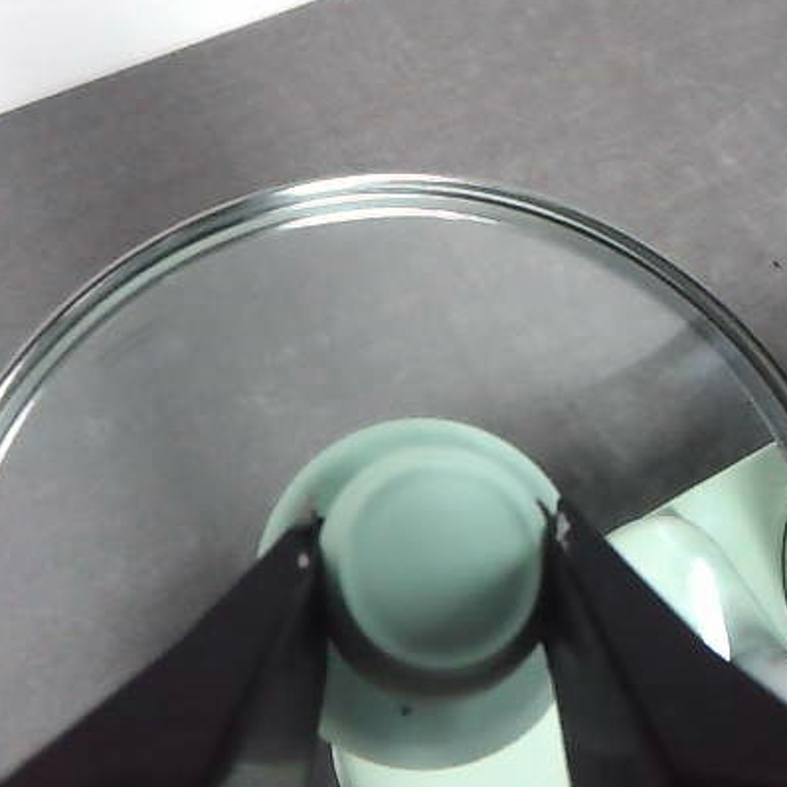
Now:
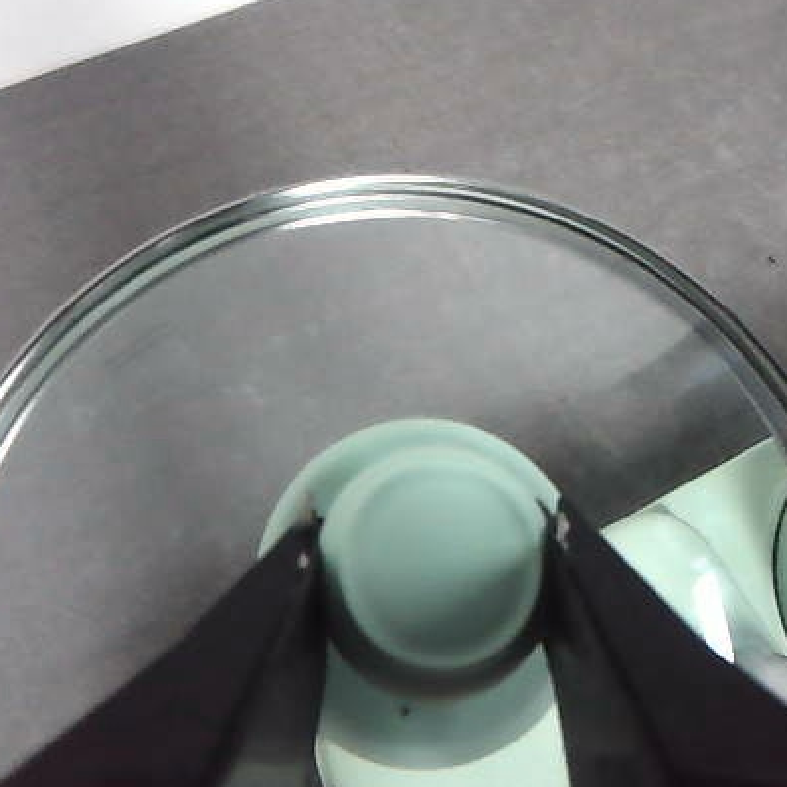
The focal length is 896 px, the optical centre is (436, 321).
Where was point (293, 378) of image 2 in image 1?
[304, 388]
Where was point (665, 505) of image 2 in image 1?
[673, 508]
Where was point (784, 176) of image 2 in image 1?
[786, 182]
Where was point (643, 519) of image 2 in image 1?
[650, 521]
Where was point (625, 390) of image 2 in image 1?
[632, 395]
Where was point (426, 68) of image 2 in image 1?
[430, 81]
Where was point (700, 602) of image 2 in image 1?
[699, 602]
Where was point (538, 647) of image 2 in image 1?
on the gripper
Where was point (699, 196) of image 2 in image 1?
[702, 202]
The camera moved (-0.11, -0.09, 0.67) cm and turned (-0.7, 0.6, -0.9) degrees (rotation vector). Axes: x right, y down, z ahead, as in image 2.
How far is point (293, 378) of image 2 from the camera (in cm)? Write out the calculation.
Match in image 1: (304, 388)
Lens distortion: small
With the camera's turn undone = (304, 388) rotated by (0.7, -0.6, 0.9) degrees = (294, 375)
Parallax in y = 375 - 378 = -3 px, too small to triangulate
Depth by eye ~ 45.2 cm
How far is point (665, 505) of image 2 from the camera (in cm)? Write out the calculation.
Match in image 1: (673, 508)
Lens distortion: small
With the camera's turn undone = (673, 508) rotated by (0.7, -0.6, 0.9) degrees = (660, 500)
Parallax in x = 660 - 665 = -5 px, too small to triangulate
Depth by eye ~ 37.9 cm
